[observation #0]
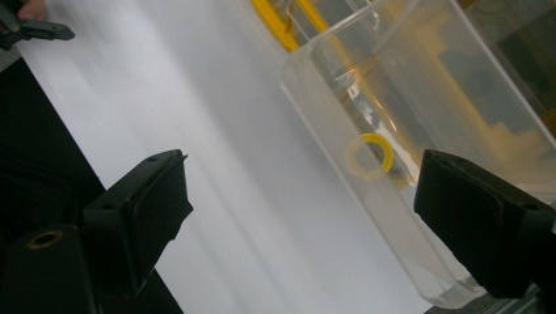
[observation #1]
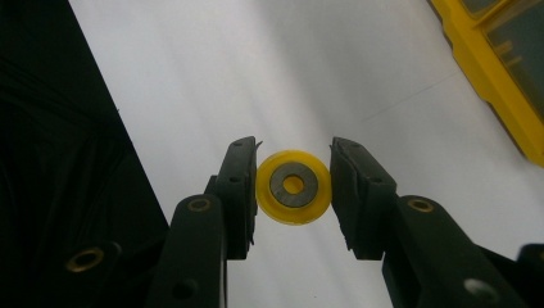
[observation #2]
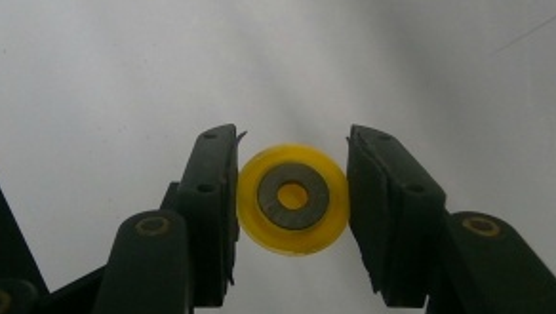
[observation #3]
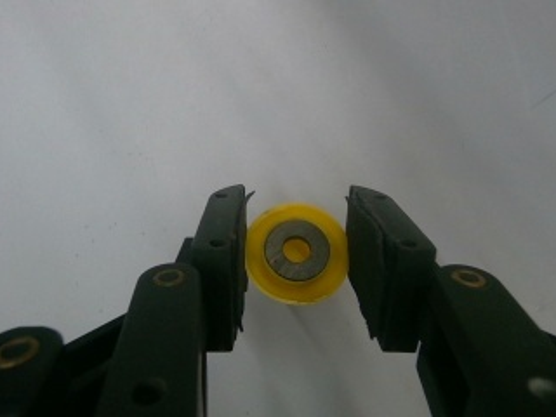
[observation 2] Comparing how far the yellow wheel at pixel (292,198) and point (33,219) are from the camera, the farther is point (33,219).
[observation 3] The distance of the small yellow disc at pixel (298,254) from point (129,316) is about 4.2 cm.
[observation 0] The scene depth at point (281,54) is 41.5 cm.
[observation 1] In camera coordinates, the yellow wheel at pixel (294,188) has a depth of 9.4 cm.
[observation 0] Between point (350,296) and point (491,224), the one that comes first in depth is point (491,224).
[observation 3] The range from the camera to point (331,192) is 13.6 cm.
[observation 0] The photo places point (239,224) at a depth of 39.1 cm.
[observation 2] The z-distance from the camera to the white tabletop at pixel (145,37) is 17.8 cm.
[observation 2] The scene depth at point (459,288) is 6.3 cm.
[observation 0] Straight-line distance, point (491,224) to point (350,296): 36.4 cm.
